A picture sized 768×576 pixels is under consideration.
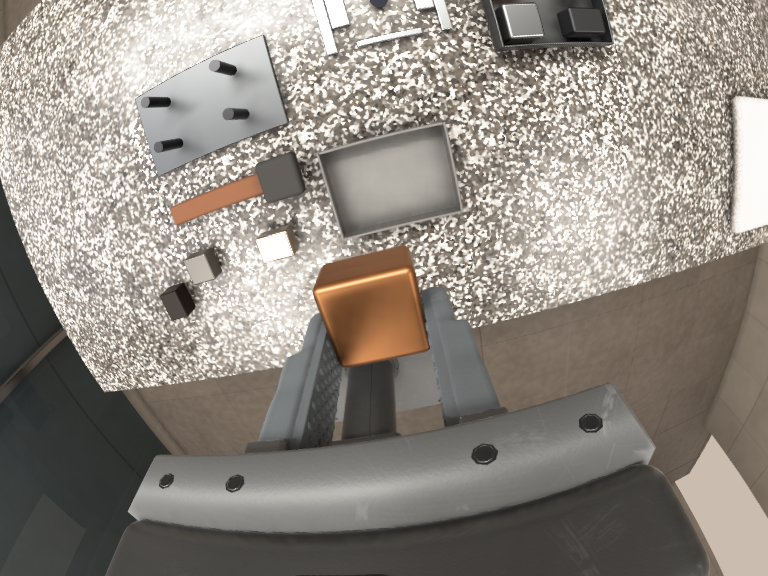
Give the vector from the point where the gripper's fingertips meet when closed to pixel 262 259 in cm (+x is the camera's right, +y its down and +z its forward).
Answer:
(-15.3, -5.0, 27.9)

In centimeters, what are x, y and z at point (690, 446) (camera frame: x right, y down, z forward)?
(284.2, 146.9, 219.3)

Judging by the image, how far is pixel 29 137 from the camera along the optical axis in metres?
0.352

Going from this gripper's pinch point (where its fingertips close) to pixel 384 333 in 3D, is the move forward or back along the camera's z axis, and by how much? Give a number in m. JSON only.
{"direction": "back", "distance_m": 0.022}

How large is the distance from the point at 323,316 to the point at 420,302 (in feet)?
0.118

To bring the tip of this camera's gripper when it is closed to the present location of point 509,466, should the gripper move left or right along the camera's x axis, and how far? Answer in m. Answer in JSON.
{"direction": "right", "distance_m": 0.022}

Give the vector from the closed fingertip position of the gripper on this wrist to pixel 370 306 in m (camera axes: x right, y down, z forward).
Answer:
(-0.004, -0.007, -0.027)

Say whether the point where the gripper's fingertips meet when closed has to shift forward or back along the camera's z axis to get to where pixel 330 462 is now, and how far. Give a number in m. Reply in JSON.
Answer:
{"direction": "back", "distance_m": 0.091}

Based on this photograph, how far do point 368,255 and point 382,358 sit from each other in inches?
1.62

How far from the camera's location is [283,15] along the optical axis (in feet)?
1.063

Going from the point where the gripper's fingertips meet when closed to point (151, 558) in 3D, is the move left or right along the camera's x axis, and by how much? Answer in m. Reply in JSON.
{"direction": "left", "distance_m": 0.044}

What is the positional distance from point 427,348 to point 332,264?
50mm

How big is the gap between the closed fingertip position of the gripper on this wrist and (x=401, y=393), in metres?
1.220

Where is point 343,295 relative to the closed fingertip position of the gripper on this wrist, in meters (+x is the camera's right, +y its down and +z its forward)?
(-0.013, -0.011, -0.029)

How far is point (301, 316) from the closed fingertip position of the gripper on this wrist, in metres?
0.371

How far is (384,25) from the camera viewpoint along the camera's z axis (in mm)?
334

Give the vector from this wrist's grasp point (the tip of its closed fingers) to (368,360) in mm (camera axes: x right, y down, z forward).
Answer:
(-5, 15, -16)

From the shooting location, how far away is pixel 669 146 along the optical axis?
1.256ft

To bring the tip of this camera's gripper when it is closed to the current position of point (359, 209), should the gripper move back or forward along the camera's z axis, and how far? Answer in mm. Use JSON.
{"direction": "forward", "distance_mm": 279}

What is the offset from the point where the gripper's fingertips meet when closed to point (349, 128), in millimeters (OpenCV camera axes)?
(-40, -202, 237)
